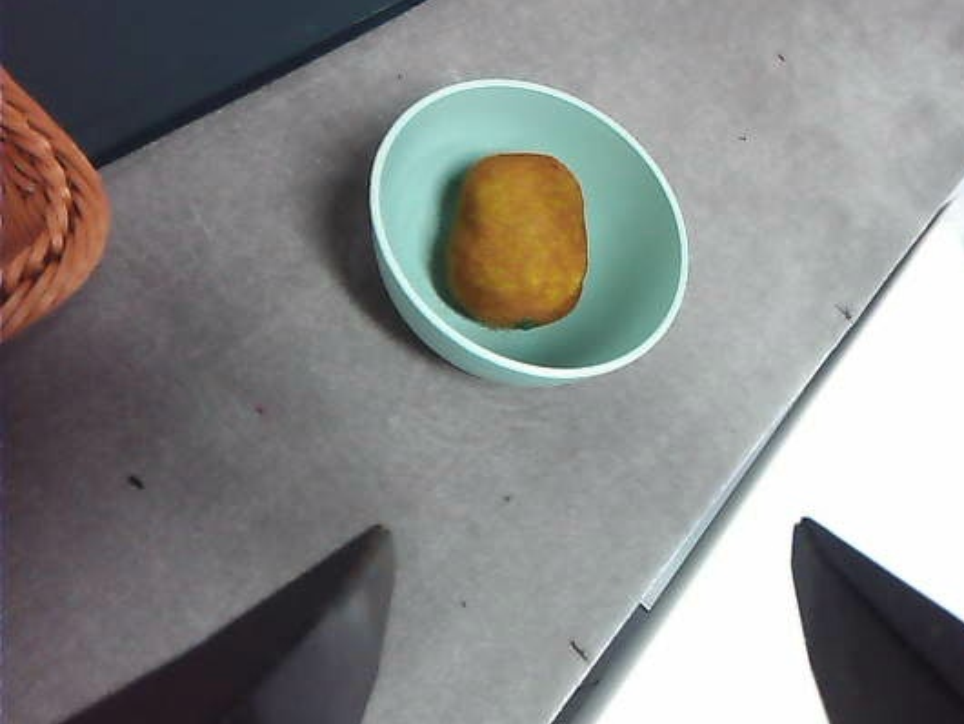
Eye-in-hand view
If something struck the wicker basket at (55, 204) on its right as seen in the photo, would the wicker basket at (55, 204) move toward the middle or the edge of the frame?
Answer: the edge
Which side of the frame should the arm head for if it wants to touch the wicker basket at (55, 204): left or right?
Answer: left
